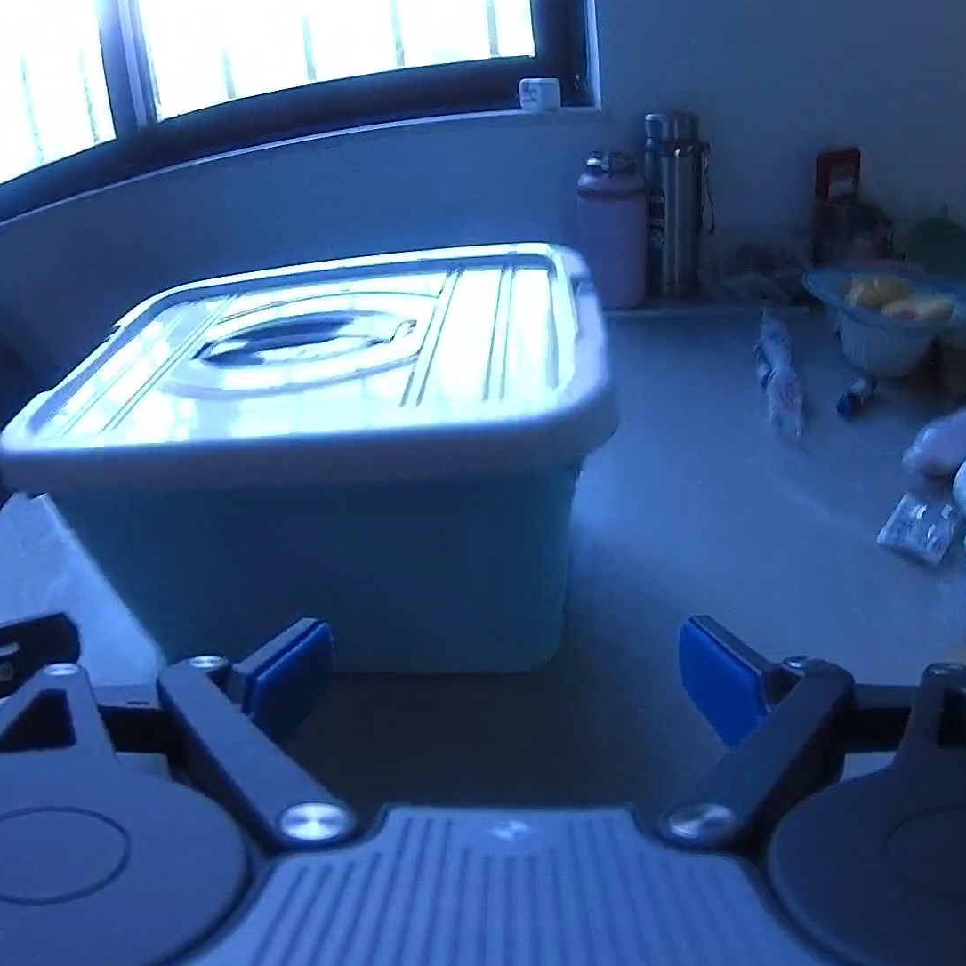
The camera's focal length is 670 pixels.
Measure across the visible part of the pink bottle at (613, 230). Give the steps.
True span ≈ 7.9 cm
Edges: (578, 230), (646, 230)
Apparent span = 646 − 578 = 68 px
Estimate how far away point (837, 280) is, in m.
0.643
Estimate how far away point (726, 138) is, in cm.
74.2
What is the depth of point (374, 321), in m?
0.350
